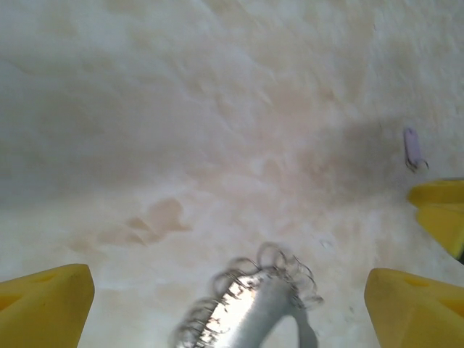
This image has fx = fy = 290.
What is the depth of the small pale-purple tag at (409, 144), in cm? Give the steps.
Physical span ≈ 5.2 cm
Edges: (404, 129), (418, 167)
Apparent span = √((418 - 404)² + (167 - 129)²) = 40 px
Depth = focal length × physical span / apparent span = 290 × 5.2 / 40 = 37.7 cm
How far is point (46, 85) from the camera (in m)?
0.181
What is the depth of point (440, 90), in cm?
41.0
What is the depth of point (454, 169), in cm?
39.9
